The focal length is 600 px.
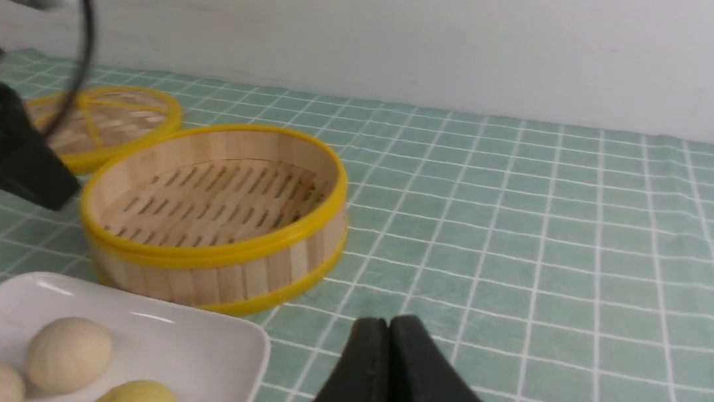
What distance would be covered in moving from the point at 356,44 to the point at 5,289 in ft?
1.73

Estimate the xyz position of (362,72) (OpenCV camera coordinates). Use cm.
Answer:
(0.7, -18.0, 83.7)

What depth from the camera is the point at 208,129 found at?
593 millimetres

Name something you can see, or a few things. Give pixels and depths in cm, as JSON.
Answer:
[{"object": "green checked tablecloth", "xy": [521, 223], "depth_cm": 58.8}]

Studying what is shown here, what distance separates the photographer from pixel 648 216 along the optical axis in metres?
0.60

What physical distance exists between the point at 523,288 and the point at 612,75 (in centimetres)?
34.9

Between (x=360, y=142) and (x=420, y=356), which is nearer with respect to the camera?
(x=420, y=356)

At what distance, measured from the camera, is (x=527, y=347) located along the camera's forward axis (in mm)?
446

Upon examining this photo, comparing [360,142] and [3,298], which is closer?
[3,298]

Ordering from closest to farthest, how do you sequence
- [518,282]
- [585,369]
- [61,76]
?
[585,369] < [518,282] < [61,76]

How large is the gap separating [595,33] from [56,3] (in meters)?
0.59

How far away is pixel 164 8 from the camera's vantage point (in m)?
0.90

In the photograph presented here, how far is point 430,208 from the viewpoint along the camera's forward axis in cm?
61.5

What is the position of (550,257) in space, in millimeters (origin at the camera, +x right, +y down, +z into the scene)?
(176, 51, 540)

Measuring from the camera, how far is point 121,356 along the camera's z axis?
42.3 centimetres

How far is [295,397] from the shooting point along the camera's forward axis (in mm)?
410

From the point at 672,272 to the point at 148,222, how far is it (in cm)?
45.7

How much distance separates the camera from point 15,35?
3.372 feet
